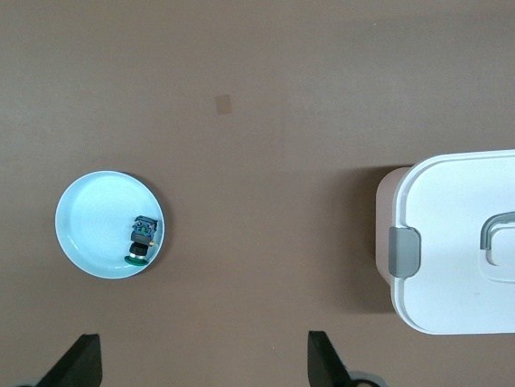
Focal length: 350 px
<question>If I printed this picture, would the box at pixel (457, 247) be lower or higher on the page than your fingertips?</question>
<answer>Higher</answer>
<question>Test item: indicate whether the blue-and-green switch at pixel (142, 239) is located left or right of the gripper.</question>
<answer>Left</answer>
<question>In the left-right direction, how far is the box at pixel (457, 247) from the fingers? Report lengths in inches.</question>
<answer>Right: 11.7 inches</answer>
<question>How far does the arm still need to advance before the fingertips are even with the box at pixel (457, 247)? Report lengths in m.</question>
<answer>~0.273 meters</answer>
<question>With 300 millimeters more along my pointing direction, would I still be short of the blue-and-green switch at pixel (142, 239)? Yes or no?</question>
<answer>Yes</answer>
